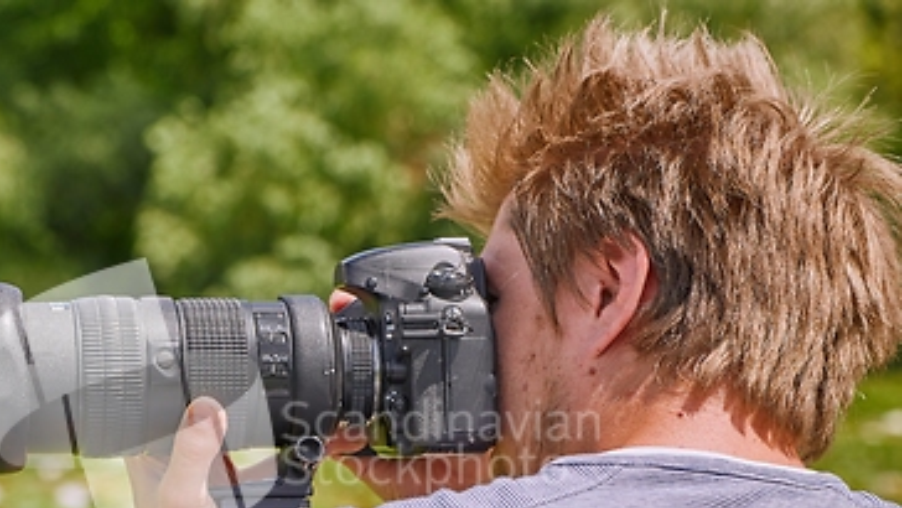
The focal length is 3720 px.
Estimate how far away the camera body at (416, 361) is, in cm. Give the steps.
Opposite edges: (416, 243), (416, 455)
Physical span: about 11.8 cm
Apparent span = 455 - 243 = 212 px
Depth = focal length * physical span / apparent span = 3720 * 11.8 / 212 = 207.1 cm
